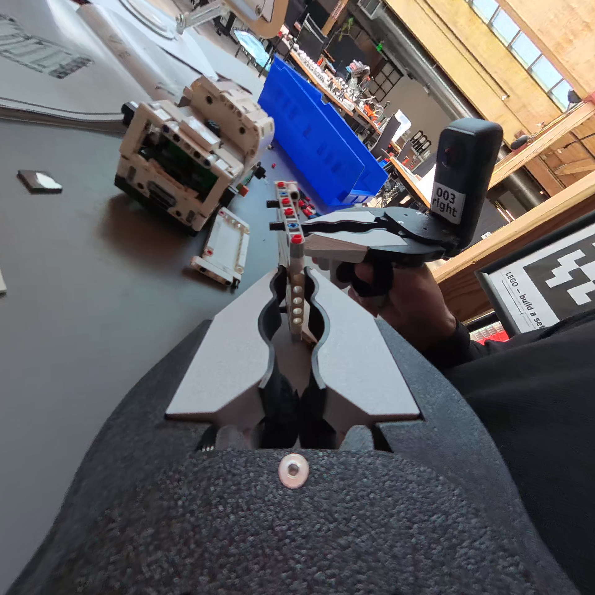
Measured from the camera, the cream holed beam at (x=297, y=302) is 13.8 cm away.
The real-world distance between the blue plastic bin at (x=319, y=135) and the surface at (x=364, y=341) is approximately 51.0 cm.
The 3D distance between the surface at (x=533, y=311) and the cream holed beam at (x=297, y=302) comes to 66.3 cm.
